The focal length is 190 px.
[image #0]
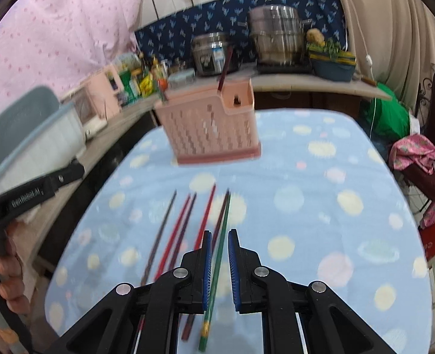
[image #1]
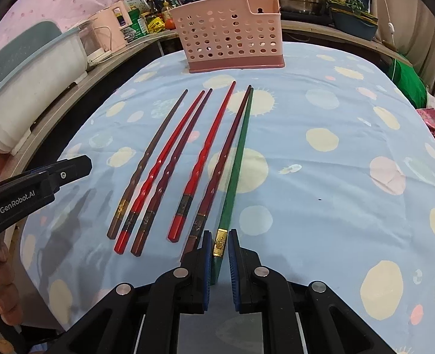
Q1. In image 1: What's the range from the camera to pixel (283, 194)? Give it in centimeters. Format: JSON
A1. {"answer_cm": 14.1}

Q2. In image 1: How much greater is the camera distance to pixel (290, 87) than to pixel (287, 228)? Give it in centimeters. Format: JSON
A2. {"answer_cm": 10.7}

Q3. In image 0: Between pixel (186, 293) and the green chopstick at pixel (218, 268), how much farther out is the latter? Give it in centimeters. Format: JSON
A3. {"answer_cm": 15.5}

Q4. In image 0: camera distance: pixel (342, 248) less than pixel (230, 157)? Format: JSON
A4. {"answer": true}

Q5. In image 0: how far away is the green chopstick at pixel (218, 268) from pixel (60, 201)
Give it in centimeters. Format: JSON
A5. {"answer_cm": 40.8}

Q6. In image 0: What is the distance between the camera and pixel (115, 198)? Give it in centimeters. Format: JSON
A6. {"answer_cm": 38.6}

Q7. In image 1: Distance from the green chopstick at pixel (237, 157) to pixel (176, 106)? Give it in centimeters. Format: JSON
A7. {"answer_cm": 14.1}

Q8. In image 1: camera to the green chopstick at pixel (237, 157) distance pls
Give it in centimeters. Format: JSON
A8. {"answer_cm": 17.3}

